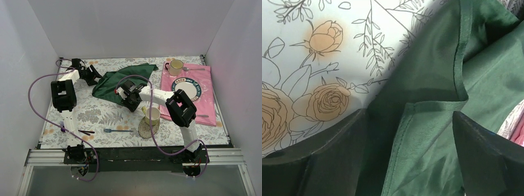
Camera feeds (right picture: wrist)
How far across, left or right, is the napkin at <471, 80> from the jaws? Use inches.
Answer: Right by 2.2 inches.
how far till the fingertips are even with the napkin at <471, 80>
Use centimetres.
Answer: Roughly 5.0 centimetres.
